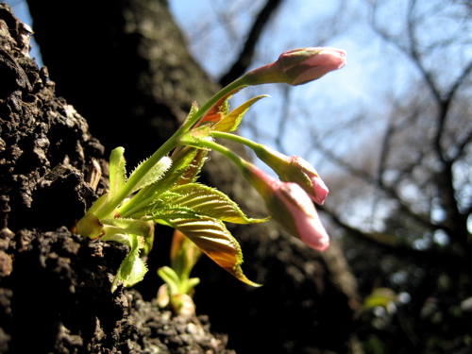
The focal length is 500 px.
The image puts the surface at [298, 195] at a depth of 78 millimeters.
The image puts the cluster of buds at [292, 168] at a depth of 85 millimeters.
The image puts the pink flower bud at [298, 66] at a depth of 86 millimeters.
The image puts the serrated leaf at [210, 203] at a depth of 93 millimeters.
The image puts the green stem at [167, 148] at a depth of 86 millimeters.
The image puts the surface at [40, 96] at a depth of 93 millimeters.
